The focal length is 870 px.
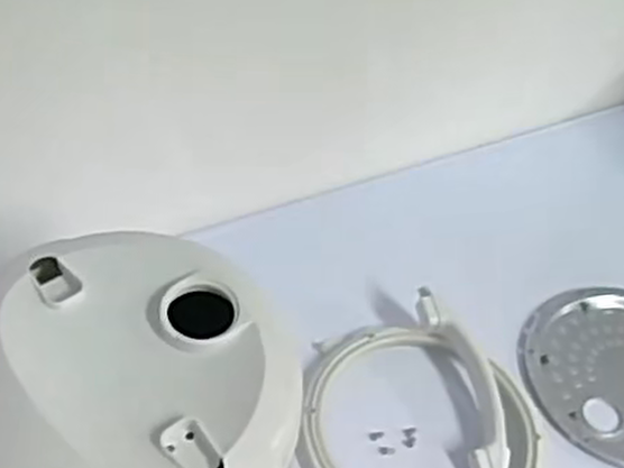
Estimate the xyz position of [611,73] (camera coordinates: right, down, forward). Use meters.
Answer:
(0.333, -0.178, 1.002)

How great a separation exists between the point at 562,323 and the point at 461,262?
17.94 inches

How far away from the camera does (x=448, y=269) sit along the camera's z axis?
1260 mm

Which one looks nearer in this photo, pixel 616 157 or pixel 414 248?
pixel 616 157

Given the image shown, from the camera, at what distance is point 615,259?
114.4 cm

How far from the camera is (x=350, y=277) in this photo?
1.294 meters

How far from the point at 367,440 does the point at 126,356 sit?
0.286 meters

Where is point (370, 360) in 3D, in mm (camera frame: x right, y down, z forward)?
(48, 109, 734)

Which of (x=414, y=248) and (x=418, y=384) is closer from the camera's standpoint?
(x=418, y=384)

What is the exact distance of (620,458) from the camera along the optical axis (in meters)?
0.729

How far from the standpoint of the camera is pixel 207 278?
521mm

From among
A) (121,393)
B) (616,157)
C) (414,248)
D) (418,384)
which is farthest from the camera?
(414,248)

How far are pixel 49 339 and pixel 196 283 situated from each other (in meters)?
0.093

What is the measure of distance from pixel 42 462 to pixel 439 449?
0.370 meters

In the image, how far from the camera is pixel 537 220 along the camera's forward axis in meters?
1.199

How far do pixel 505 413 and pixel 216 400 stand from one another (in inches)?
12.93

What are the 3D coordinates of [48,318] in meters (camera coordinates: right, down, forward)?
(-0.151, 0.049, 0.486)

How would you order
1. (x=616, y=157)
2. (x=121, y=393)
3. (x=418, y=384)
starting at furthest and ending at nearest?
(x=616, y=157)
(x=418, y=384)
(x=121, y=393)

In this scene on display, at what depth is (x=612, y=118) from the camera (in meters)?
1.108

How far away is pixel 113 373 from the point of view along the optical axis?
470mm

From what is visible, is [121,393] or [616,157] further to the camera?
[616,157]

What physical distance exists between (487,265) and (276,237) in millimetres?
304

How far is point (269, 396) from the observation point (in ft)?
1.536
